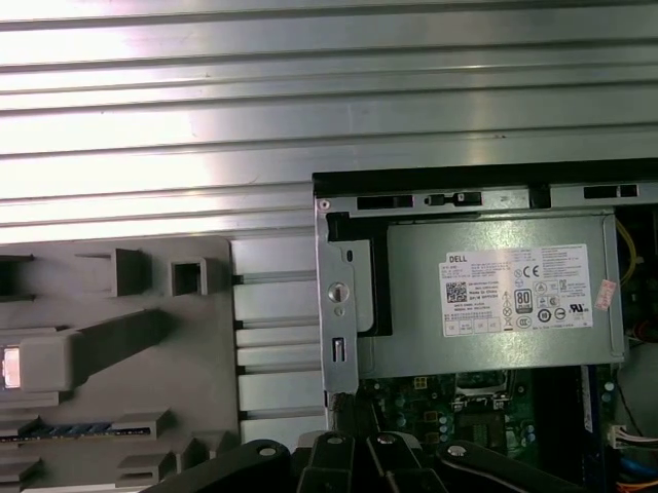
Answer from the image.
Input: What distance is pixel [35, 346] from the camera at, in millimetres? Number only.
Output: 213
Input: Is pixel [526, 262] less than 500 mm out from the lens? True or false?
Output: true
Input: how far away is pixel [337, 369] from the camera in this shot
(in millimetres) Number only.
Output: 190
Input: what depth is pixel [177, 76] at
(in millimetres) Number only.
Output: 367
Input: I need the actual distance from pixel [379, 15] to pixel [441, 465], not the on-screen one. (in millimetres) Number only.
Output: 382
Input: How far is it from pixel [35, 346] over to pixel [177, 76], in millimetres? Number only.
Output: 261
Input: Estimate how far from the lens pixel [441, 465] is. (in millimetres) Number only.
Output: 100
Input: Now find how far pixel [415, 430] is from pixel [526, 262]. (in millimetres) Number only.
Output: 200
